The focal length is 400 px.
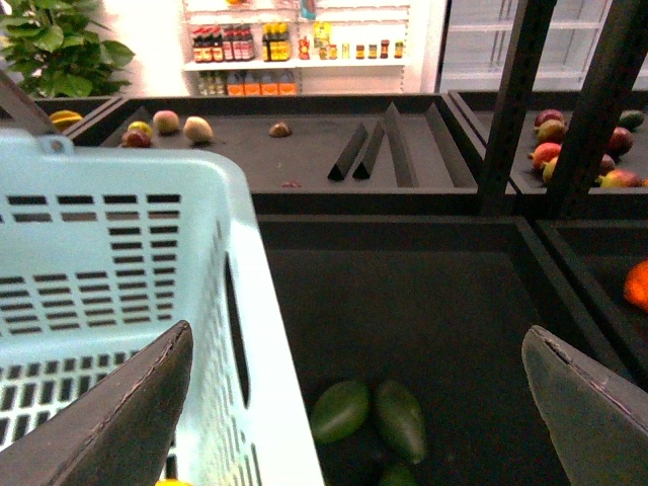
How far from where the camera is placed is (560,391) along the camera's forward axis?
3.36 inches

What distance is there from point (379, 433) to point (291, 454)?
38.1 cm

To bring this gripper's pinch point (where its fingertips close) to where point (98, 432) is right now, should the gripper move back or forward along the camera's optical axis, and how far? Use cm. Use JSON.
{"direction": "back", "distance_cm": 3.6}

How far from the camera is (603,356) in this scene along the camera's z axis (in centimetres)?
50.8

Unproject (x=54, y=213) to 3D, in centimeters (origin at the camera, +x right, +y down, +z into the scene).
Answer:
(-18.7, -2.4, 27.7)

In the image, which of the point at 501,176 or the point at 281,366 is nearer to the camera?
the point at 281,366

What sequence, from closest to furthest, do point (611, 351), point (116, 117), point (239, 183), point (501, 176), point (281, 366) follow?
point (281, 366), point (239, 183), point (611, 351), point (501, 176), point (116, 117)

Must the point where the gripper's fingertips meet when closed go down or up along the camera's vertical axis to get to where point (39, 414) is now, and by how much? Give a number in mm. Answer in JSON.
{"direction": "down", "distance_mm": 110}

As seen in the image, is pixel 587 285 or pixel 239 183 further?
pixel 587 285

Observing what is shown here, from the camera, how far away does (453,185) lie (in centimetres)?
103.0

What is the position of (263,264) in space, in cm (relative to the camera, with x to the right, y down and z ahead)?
(-3.3, 0.9, 21.9)

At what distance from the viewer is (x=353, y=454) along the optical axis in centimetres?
47.1

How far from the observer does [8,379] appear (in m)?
0.329

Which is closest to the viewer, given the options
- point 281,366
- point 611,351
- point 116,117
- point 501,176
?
point 281,366

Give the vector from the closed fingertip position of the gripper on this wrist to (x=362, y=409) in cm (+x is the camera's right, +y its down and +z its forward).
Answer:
(4.0, 17.7, 39.7)

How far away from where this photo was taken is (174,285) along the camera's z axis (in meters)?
0.343

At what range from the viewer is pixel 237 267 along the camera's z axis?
219 mm

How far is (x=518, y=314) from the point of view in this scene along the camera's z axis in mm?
664

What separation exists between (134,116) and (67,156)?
1392 mm

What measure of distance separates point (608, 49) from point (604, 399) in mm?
746

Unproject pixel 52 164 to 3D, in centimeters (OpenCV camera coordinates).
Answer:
(-17.8, -5.5, 26.1)

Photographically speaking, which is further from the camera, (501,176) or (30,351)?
(501,176)

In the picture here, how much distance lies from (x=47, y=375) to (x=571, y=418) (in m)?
0.387

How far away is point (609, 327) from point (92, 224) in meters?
0.627

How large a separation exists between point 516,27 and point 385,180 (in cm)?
50.2

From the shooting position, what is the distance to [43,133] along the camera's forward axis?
25.0 centimetres

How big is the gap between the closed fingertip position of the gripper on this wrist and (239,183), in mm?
191
